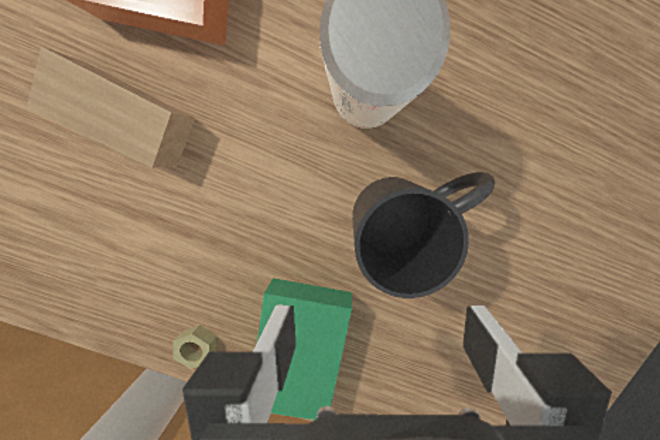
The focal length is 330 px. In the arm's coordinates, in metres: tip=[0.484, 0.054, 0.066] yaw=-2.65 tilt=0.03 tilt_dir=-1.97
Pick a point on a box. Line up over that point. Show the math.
Box: pixel (314, 344)
Where the gripper would land: (363, 238)
Offset right in the picture ≈ -0.043 m
Offset up in the picture ≈ -0.084 m
Picture right, in the arm's axes = (cos(yaw), sin(yaw)) = (cos(-2.65), sin(-2.65)) = (-0.882, -0.472)
Picture up, in the arm's axes = (-sin(yaw), cos(yaw)) = (0.472, -0.882)
Move = offset right × picture right + offset up × picture up = -0.043 × (-0.882, -0.472) + (-0.084) × (0.472, -0.882) = (-0.002, 0.094) m
Target = tip + move = (0.484, 0.054) + (-0.002, 0.094) = (0.482, 0.148) m
Distance to move = √((-0.002)² + 0.094²) = 0.094 m
Lined up before moving (within 0.02 m)? 0.094 ≥ 0.02, so no
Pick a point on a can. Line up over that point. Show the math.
Can: pixel (382, 43)
Where the gripper would land: (363, 238)
Offset right in the picture ≈ 0.001 m
Offset up in the picture ≈ 0.113 m
Picture right, in the arm's axes = (cos(yaw), sin(yaw)) = (cos(-2.65), sin(-2.65)) = (-0.882, -0.472)
Picture up, in the arm's axes = (-sin(yaw), cos(yaw)) = (0.472, -0.882)
Move = offset right × picture right + offset up × picture up = 0.001 × (-0.882, -0.472) + 0.113 × (0.472, -0.882) = (0.052, -0.100) m
Target = tip + move = (0.484, 0.054) + (0.052, -0.100) = (0.536, -0.046) m
Distance to move = √(0.052² + (-0.100)²) = 0.113 m
Lined up before moving (within 0.02 m)? 0.113 ≥ 0.02, so no
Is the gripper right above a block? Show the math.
Block: pixel (108, 109)
Where the gripper would land: (363, 238)
Offset right in the picture ≈ -0.176 m
Offset up in the picture ≈ 0.101 m
Picture right, in the arm's axes = (cos(yaw), sin(yaw)) = (cos(-2.65), sin(-2.65)) = (-0.882, -0.472)
Picture up, in the arm's axes = (-sin(yaw), cos(yaw)) = (0.472, -0.882)
Move = offset right × picture right + offset up × picture up = -0.176 × (-0.882, -0.472) + 0.101 × (0.472, -0.882) = (0.203, -0.006) m
Target = tip + move = (0.484, 0.054) + (0.203, -0.006) = (0.687, 0.048) m
Distance to move = √(0.203² + (-0.006)²) = 0.203 m
Lined up (within 0.02 m)? 0.203 ≥ 0.02, so no
